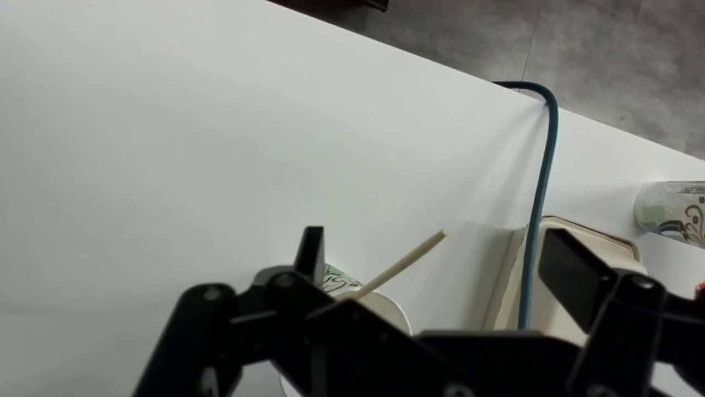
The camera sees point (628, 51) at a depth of 1498 mm.
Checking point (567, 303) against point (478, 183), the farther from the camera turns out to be point (478, 183).
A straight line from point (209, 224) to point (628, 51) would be 1729 mm long.
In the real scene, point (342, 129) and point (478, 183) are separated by 145 mm, point to point.
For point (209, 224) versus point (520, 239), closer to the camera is point (209, 224).
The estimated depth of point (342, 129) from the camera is 342 mm.
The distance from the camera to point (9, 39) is 264 mm.
